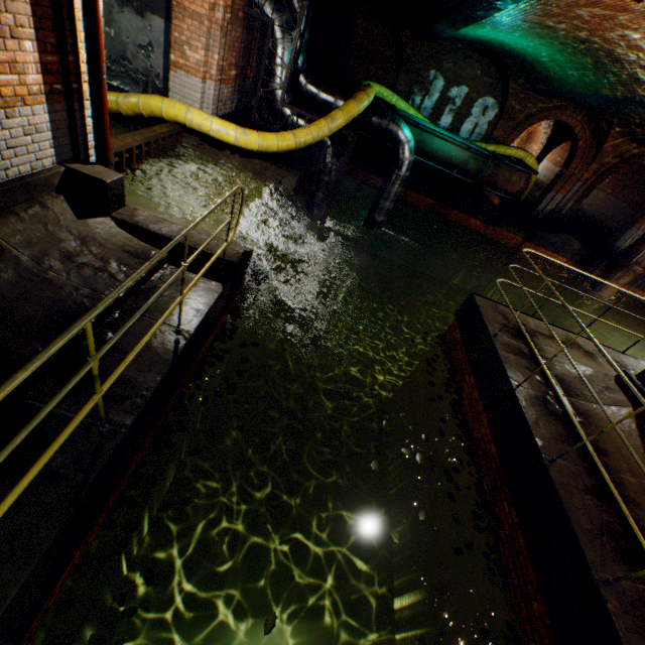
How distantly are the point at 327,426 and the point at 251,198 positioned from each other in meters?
6.41

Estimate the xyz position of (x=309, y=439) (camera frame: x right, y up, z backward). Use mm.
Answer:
(-348, -3240, -8898)

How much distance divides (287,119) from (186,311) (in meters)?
7.00

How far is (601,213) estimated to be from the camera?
2014 cm

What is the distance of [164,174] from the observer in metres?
6.70

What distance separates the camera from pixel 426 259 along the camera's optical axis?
17234 mm

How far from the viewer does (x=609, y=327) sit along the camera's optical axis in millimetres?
18328

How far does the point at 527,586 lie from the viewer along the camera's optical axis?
12.6 feet

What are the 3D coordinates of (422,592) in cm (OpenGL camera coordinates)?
(171, -459, -549)

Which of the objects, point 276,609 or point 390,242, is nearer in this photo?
point 276,609

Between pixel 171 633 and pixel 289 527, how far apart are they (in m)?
2.64

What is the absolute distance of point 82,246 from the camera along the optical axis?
3.78m

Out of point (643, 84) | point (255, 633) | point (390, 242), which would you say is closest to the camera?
point (255, 633)

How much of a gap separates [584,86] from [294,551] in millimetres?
14445

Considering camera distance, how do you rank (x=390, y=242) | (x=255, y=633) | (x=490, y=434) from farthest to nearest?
(x=390, y=242), (x=255, y=633), (x=490, y=434)

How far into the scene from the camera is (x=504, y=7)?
5.34m

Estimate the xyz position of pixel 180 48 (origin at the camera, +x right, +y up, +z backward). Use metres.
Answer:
(-2.80, 5.42, -6.38)

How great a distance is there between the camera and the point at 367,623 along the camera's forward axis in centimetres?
600

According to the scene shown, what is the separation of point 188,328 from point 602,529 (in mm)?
5228

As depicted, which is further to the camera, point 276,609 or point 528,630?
point 276,609

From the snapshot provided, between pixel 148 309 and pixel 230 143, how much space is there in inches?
204

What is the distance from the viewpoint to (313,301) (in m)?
13.6

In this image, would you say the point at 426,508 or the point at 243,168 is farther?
the point at 243,168
